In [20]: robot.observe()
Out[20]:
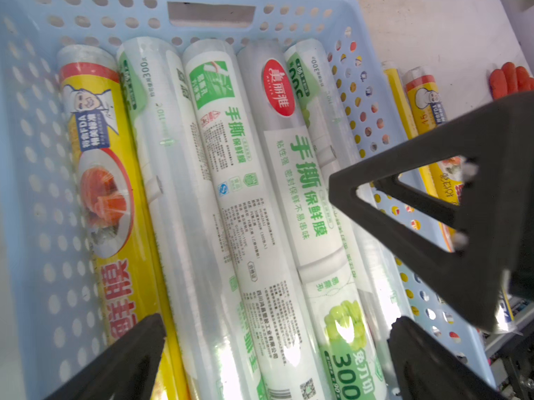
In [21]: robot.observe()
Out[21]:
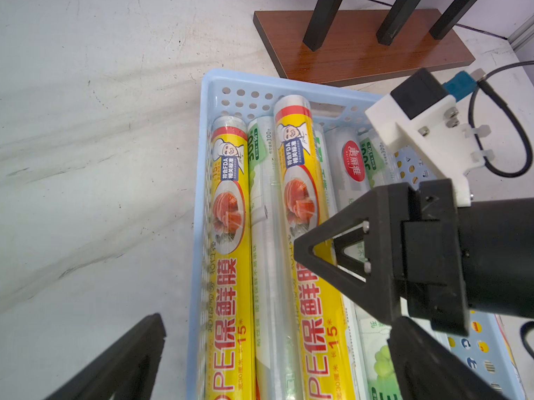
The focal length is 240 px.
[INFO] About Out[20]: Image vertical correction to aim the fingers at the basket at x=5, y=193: up
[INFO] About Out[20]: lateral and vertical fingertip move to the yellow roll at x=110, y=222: left by 11.1 cm / up by 0.5 cm
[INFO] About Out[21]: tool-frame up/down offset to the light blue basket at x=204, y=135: up by 4.1 cm
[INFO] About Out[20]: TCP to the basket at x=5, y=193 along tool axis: 3.3 cm
